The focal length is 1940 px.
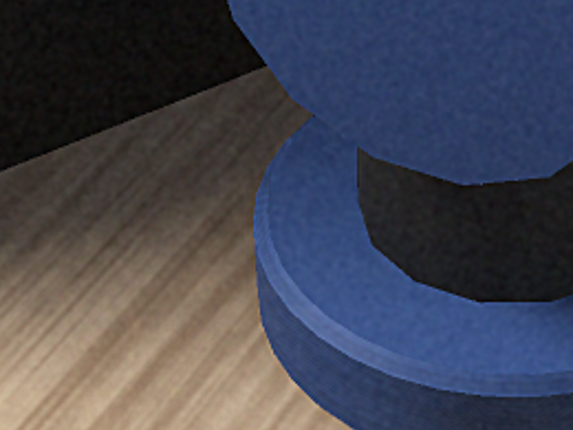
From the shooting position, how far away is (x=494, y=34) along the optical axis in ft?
1.397

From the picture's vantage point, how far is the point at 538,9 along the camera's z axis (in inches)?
16.35

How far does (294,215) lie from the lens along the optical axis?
0.537m

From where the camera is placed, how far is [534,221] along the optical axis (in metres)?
0.488

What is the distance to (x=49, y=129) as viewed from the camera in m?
0.612

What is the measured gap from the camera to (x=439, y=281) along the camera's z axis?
20.08 inches

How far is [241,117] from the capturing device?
2.057ft
